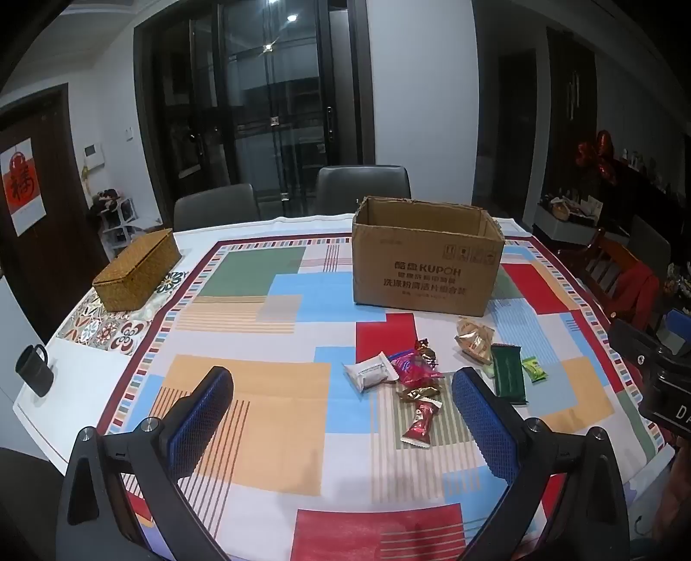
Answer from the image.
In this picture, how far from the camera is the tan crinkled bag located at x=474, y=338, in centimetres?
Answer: 34.5 centimetres
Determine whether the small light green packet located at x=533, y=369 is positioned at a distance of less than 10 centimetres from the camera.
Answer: No
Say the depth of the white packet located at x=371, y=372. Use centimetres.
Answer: 32.6 centimetres
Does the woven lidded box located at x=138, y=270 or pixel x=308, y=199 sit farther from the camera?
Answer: Pixel x=308, y=199
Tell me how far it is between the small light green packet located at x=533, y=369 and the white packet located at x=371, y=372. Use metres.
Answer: 0.251 metres
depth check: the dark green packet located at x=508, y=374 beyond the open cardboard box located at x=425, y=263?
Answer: No
